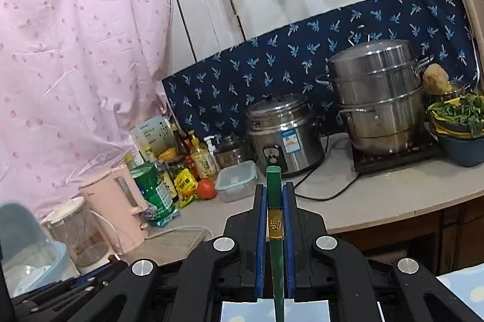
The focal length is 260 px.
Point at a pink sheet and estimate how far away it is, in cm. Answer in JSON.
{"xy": [67, 46], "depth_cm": 72.0}
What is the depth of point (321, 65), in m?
1.05
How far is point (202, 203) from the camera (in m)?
0.93
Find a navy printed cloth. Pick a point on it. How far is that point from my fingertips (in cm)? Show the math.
Where the fingertips would meet: pixel (277, 200), depth ≈ 12.9 cm
Navy printed cloth: pixel (211, 94), depth ≈ 121.7 cm
Forward = object depth - fingertip depth = 121.7 - 12.9 = 108.8 cm
Right of the fingertips ≈ -30.6 cm
Down from the fingertips ≈ -19.5 cm
Straight-line distance = sqrt(forward^2 + right^2 + down^2) = sqrt(108.8^2 + (-30.6)^2 + (-19.5)^2) = 114.7 cm
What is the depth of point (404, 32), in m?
0.94
